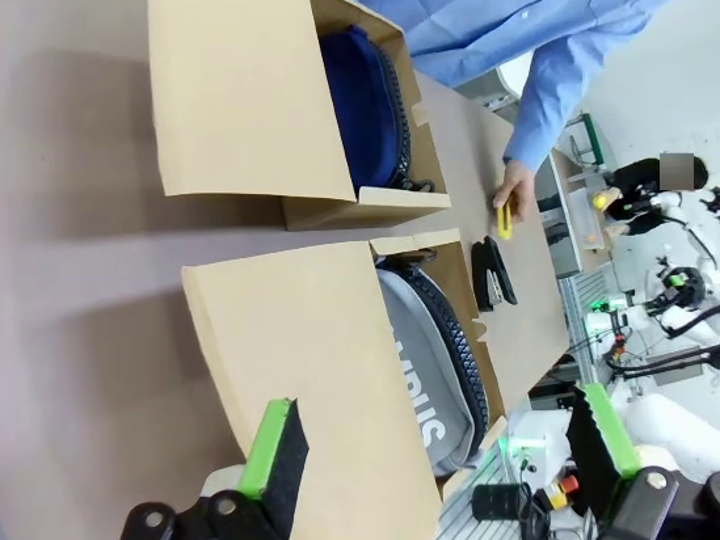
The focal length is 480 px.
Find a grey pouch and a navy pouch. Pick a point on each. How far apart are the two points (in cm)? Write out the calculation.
Grey pouch: pixel (447, 393), depth ≈ 42.1 cm
Navy pouch: pixel (363, 81), depth ≈ 46.2 cm
Offset across the image ≈ 31.9 cm
Depth offset = 46.2 − 42.1 = 4.1 cm
Total distance = √(offset across the image² + depth offset²) = √(31.9² + 4.1²) = 32.2 cm
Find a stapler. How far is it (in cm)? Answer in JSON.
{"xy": [491, 282], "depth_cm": 80.8}
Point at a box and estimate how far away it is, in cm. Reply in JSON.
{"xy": [244, 114], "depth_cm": 28.4}
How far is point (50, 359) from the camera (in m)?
0.231
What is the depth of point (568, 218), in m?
2.029
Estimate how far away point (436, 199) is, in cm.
49.7
